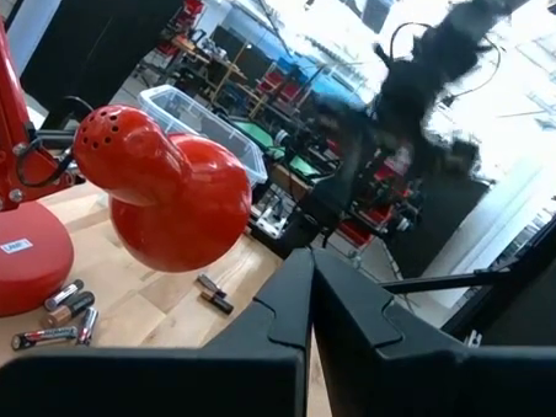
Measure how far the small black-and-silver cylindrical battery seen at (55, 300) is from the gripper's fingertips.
282 mm
